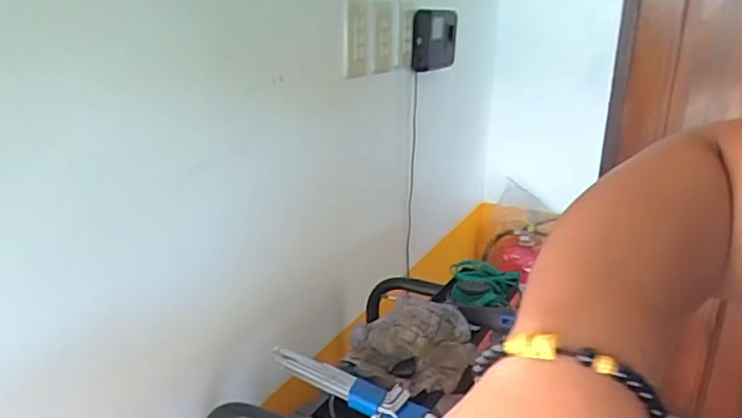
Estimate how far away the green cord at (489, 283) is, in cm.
84.3
